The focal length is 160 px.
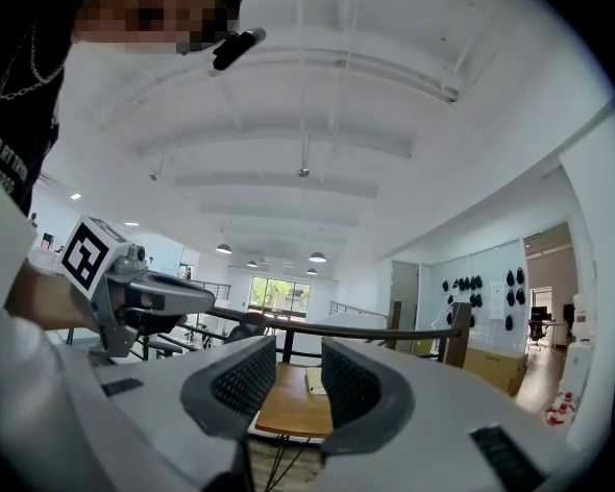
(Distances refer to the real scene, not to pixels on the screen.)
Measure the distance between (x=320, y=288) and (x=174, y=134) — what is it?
6.312 m

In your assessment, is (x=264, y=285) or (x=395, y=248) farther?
(x=264, y=285)

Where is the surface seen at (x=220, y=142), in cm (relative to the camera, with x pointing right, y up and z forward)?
(-148.0, 183.2, 226.8)

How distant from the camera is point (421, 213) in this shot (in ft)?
6.231

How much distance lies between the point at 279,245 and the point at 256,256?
104.4cm

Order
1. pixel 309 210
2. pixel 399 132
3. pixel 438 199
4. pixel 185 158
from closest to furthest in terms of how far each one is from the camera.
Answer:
pixel 438 199, pixel 399 132, pixel 185 158, pixel 309 210

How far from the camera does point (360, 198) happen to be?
149.03 inches

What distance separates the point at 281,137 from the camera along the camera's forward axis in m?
2.206

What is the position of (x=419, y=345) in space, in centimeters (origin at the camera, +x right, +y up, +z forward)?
(267.3, -228.0, 286.9)

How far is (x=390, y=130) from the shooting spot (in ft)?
6.516

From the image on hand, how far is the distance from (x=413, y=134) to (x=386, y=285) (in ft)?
10.227

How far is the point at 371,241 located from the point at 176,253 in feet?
22.220

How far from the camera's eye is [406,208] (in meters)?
2.301

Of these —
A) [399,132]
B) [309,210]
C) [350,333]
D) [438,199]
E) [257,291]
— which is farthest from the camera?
[257,291]

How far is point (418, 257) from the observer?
375.7cm

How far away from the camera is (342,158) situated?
9.003 ft

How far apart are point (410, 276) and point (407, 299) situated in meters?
0.600

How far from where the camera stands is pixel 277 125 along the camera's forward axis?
2.133m

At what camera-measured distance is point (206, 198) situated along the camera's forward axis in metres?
4.175

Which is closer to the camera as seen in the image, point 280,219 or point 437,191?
point 437,191

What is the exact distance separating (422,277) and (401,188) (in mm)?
2572

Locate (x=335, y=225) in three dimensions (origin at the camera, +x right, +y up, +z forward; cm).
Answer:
(86.2, 63.6, 488.6)
